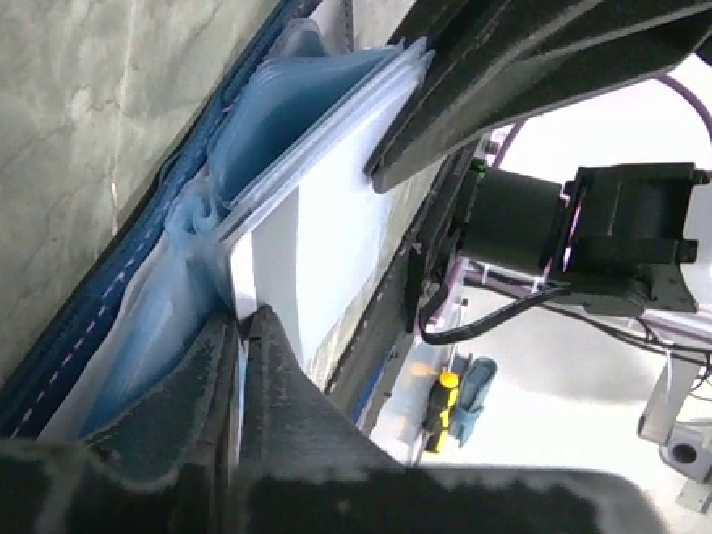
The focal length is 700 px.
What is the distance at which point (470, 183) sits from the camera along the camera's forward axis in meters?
0.45

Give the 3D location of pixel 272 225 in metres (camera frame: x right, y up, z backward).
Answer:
(-0.016, 0.008, -0.130)

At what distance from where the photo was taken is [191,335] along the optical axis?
122 millimetres

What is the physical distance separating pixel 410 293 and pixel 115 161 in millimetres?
312

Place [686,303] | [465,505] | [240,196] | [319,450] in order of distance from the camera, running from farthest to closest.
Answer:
[686,303]
[240,196]
[319,450]
[465,505]

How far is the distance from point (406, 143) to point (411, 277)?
0.826 ft

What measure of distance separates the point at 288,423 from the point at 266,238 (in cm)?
5.2

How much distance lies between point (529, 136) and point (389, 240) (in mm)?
457

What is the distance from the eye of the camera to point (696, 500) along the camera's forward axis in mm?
870

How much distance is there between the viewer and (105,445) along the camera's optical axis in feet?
0.25

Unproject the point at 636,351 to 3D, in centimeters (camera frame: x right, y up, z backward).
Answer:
(41.0, -12.4, -108.6)

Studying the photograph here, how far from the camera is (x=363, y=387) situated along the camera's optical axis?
362 mm

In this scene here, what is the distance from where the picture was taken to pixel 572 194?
1.496ft

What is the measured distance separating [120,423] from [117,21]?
0.05 m

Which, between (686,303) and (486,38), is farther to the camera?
(686,303)

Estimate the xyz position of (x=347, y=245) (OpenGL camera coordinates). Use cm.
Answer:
(-0.3, 0.6, -17.5)

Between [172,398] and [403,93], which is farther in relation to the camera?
[403,93]

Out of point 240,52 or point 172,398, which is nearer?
point 172,398

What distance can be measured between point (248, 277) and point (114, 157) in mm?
40

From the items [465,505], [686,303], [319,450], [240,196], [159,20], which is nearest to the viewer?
[465,505]

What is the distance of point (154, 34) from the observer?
9.9 cm

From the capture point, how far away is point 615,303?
1.399 feet

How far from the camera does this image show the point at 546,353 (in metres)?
1.15
